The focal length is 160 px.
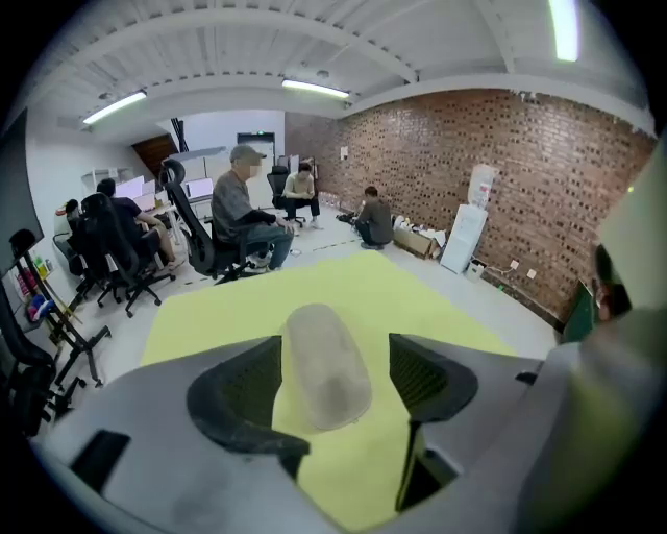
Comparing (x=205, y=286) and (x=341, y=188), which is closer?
(x=205, y=286)

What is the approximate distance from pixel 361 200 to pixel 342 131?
188.7cm

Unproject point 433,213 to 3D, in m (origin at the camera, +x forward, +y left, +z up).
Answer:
(2.120, -1.528, 0.759)

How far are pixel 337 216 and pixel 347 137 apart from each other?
77.61 inches

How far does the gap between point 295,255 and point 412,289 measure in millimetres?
1732

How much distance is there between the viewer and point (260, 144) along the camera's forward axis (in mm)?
3312

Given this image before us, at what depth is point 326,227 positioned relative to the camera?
284.3 cm

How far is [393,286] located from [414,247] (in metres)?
1.986

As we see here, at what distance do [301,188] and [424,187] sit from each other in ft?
6.386

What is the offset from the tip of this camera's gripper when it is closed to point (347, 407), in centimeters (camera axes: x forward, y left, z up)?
(1.4, -0.6, -9.1)

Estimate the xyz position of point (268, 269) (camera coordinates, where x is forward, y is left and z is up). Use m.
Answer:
(1.498, 0.649, -0.069)

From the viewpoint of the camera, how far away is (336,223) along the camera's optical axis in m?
3.100

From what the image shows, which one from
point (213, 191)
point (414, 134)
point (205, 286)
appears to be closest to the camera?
point (213, 191)

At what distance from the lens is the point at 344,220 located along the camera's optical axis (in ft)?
10.550

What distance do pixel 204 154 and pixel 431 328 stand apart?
5.073 meters

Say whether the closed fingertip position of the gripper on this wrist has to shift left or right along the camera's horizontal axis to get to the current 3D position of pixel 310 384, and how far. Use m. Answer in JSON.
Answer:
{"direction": "left", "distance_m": 0.032}

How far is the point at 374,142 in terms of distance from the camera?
2.605m

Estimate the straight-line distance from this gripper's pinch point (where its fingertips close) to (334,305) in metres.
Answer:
0.189

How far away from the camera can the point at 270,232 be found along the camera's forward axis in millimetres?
1218

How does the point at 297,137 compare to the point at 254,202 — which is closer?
the point at 254,202

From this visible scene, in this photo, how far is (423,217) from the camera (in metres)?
2.279

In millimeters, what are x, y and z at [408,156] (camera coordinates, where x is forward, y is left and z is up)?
(2166, -1231, 1748)

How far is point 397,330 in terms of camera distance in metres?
0.246

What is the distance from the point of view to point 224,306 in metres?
0.274

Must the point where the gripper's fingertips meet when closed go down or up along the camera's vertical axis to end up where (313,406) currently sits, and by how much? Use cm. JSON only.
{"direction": "down", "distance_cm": 9.5}

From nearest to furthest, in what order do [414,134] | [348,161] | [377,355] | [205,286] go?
[377,355] → [205,286] → [414,134] → [348,161]

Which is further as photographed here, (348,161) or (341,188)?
(341,188)
